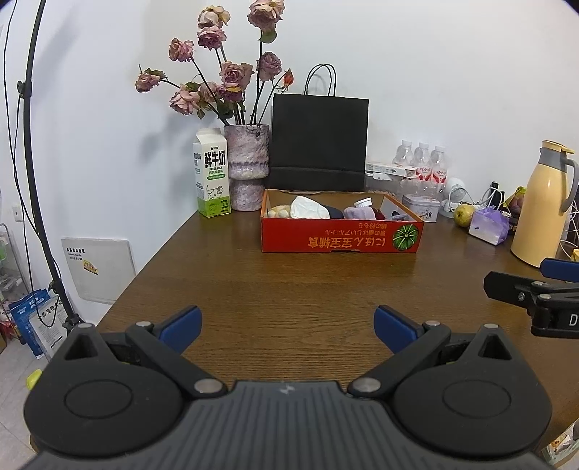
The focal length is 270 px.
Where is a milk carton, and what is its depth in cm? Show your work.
Position in the image: (211, 174)
Endpoints: (195, 174), (228, 171)
Size in pixels = √((228 - 195)² + (174 - 171)²) = 33 px
True size ≈ 8.8 cm
Depth = focal length · true size / size in pixels = 270 · 8.8 / 33 = 72.0 cm
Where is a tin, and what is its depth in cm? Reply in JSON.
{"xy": [421, 206], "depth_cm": 70.9}
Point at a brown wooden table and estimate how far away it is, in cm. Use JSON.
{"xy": [289, 300], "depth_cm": 38.5}
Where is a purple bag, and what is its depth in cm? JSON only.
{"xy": [488, 224], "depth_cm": 58.9}
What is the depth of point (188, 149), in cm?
79.5
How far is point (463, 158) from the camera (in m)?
0.772
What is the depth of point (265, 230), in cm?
49.8
